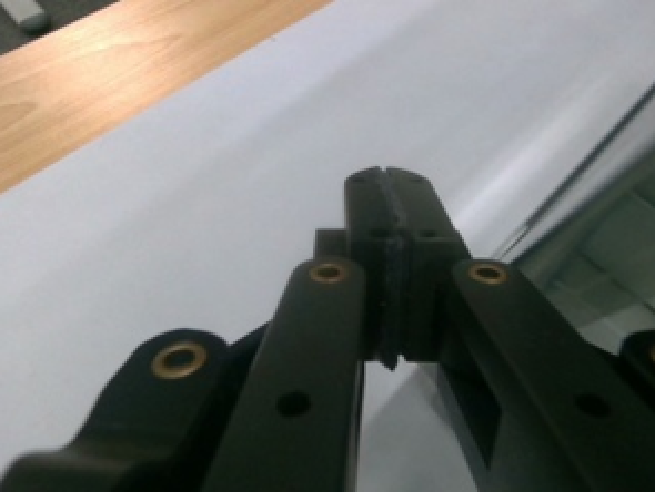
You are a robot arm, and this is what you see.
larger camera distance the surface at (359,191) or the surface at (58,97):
the surface at (58,97)
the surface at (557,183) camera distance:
0.20 m
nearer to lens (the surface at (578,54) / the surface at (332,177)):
the surface at (332,177)
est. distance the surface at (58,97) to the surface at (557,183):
0.26 m
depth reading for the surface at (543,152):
0.21 m
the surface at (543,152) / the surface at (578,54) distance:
0.08 m
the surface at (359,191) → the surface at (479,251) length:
0.09 m
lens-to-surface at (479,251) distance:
0.18 m
